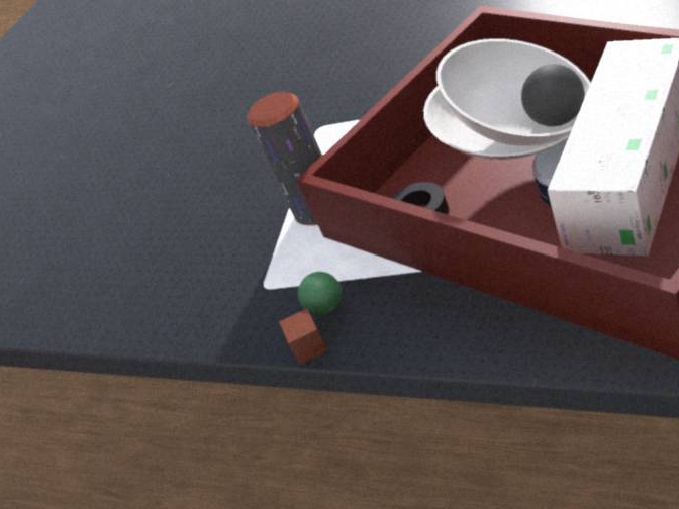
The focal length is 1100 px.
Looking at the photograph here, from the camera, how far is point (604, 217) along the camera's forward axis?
0.849m

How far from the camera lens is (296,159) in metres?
1.051

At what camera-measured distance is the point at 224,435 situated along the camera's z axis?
1.888 m

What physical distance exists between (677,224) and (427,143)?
0.302 meters

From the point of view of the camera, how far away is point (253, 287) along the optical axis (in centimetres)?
106.9

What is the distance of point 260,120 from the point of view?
1029 millimetres

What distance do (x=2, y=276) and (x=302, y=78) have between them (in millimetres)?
426

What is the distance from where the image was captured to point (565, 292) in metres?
0.866

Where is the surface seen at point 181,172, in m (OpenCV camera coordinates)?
(-0.184, -0.096, 1.275)

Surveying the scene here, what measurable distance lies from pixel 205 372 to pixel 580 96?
424 millimetres

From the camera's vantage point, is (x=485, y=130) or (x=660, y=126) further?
(x=485, y=130)

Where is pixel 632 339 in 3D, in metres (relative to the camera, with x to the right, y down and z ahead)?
(0.226, 0.066, 0.849)

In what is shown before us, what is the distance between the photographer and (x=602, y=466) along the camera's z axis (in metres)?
1.580

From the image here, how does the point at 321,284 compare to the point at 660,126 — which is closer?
the point at 660,126

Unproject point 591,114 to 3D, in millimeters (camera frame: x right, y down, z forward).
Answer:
(209, -116, 907)

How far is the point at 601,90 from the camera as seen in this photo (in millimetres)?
929

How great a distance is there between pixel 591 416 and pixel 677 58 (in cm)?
83.6

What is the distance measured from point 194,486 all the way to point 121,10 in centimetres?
78.1

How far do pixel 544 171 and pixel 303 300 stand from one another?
24.5cm

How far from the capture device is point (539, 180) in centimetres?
98.4
